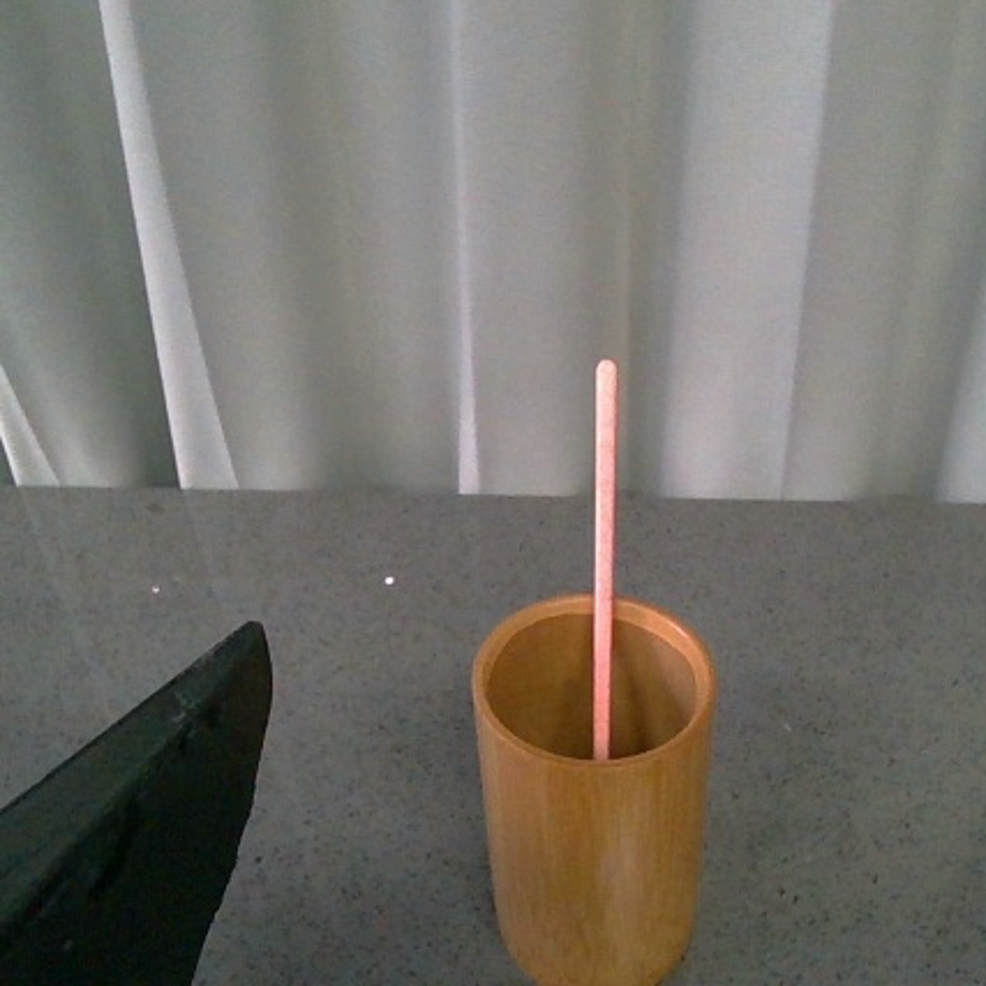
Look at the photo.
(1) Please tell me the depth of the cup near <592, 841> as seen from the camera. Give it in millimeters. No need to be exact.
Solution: about 296 mm
